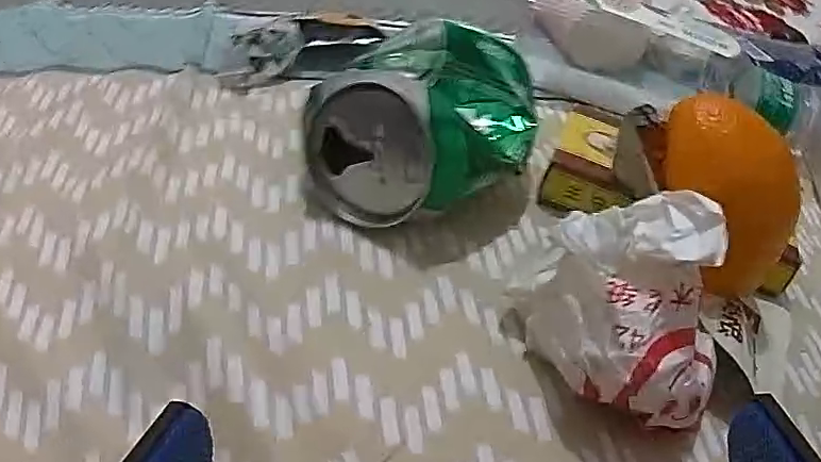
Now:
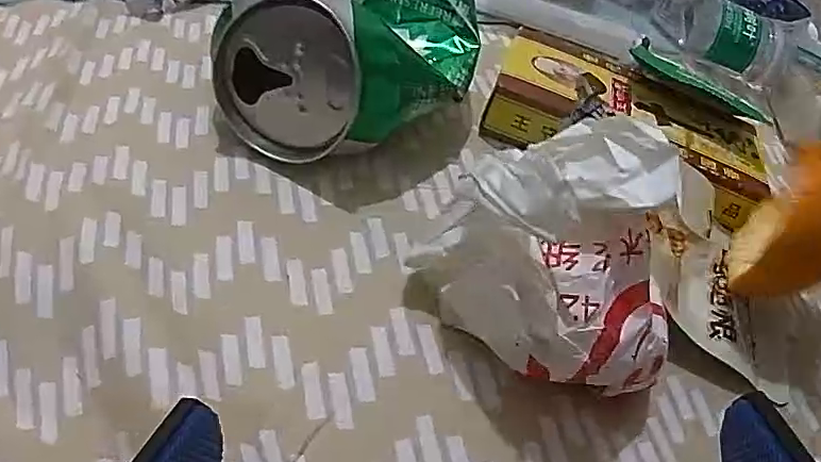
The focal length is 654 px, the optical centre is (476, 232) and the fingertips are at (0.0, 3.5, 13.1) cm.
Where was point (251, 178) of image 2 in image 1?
[336, 240]
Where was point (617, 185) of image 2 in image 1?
[670, 242]
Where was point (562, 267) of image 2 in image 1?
[621, 303]
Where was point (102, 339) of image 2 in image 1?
[208, 371]
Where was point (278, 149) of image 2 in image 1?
[360, 215]
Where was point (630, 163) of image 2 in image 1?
[684, 225]
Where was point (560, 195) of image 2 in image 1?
[623, 240]
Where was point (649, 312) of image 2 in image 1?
[691, 355]
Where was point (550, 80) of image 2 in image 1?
[600, 154]
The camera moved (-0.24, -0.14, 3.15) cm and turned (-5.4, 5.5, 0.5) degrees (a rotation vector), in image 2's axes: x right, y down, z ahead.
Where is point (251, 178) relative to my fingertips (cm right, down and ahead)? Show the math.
In image 1: (336, 240)
Lens distortion: too large to triangulate
Estimated depth ≈ 20.5 cm
Right of the camera ≈ -7.4 cm
Down from the camera ≈ -1.8 cm
Offset = (right, down, depth) - fingertips = (-7.4, -1.8, 20.5) - (0.0, 3.5, 13.1) = (-7.4, -5.3, 7.4) cm
Between the fingers? no
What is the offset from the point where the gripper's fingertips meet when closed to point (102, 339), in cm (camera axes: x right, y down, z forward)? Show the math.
In image 1: (208, 371)
Lens distortion: too large to triangulate
Estimated depth ≈ 15.0 cm
Right of the camera ≈ -9.8 cm
Down from the camera ≈ 2.8 cm
Offset = (right, down, depth) - fingertips = (-9.8, 2.8, 15.0) - (0.0, 3.5, 13.1) = (-9.8, -0.7, 1.9) cm
Between the fingers? no
